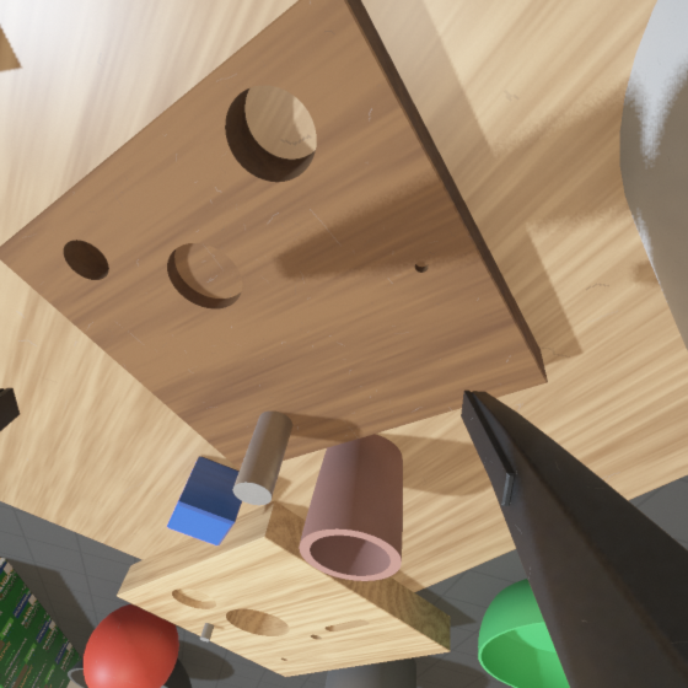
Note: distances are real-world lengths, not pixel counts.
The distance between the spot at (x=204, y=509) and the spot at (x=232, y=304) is 0.128 m.
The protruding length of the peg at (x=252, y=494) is 0.035 m.
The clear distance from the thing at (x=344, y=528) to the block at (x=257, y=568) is 0.052 m.
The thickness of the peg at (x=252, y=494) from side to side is 0.015 m.
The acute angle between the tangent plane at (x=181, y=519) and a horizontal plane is 1°.
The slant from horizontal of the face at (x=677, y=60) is 85°.
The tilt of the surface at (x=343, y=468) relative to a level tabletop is 87°.
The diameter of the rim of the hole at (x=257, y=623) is 0.047 m.
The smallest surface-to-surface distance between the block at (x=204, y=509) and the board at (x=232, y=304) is 0.027 m.
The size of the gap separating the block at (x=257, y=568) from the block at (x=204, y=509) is 0.014 m.
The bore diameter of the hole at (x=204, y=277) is 0.026 m.
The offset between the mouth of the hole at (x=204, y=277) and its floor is 0.006 m.
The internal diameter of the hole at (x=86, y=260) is 0.016 m.
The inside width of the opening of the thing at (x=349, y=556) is 0.035 m.
